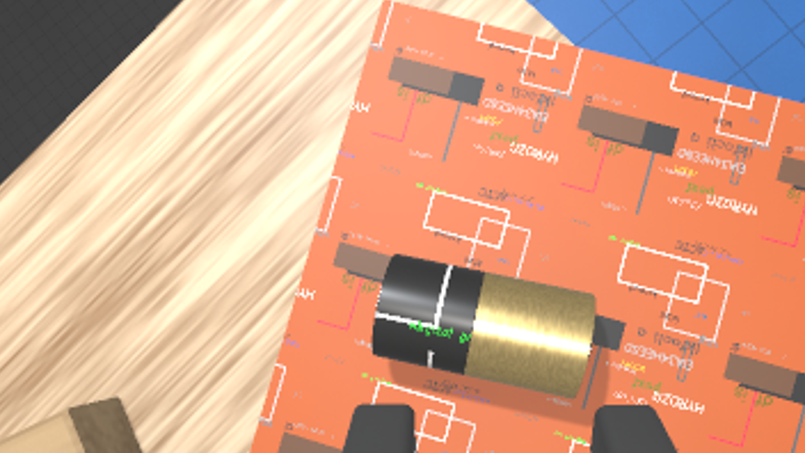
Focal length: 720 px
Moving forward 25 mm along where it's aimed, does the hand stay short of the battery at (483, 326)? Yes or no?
Yes
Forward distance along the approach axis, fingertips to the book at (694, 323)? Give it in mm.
71 mm
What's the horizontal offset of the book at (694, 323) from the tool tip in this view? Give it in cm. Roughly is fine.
Right: 6 cm
